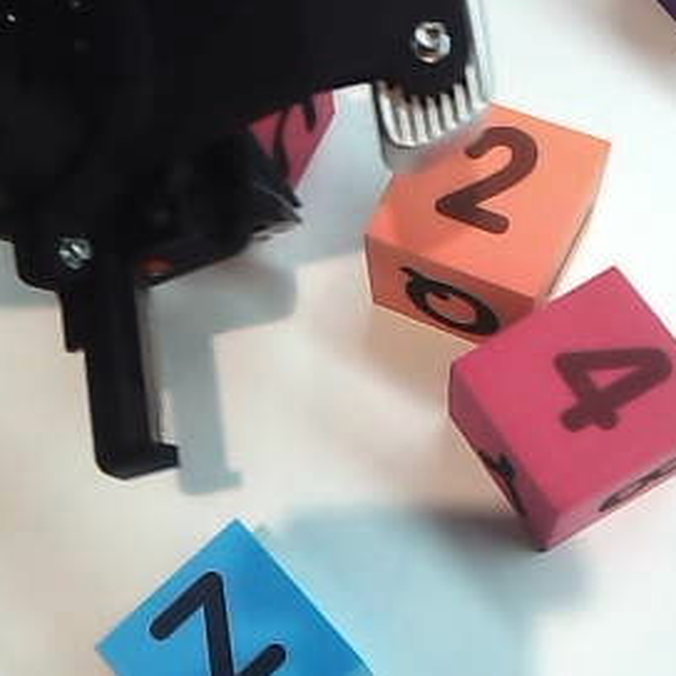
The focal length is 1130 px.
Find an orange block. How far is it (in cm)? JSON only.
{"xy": [470, 237], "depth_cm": 30.7}
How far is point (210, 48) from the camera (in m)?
0.232
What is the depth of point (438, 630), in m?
0.327
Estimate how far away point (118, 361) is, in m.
0.257
